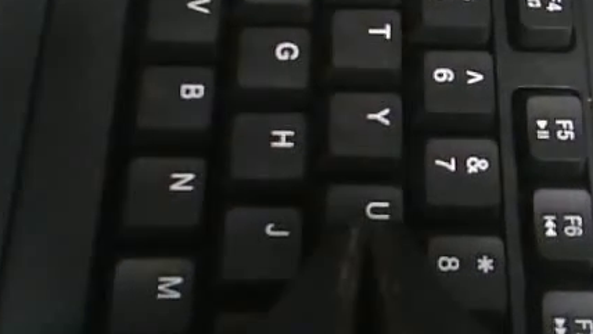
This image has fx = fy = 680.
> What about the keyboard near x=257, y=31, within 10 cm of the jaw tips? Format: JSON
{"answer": true}
